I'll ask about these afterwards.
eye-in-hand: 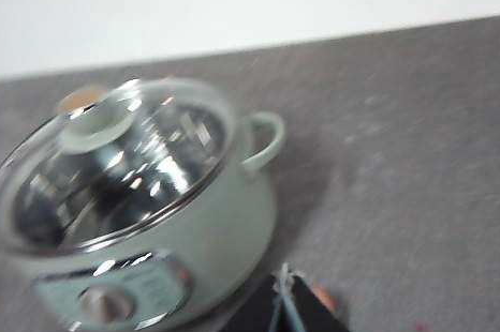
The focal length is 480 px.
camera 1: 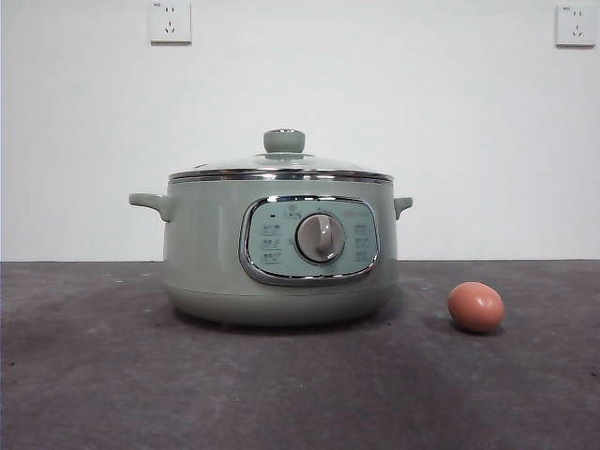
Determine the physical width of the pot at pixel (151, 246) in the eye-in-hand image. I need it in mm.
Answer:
around 225 mm
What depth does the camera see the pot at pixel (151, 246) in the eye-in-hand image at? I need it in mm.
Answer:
around 357 mm
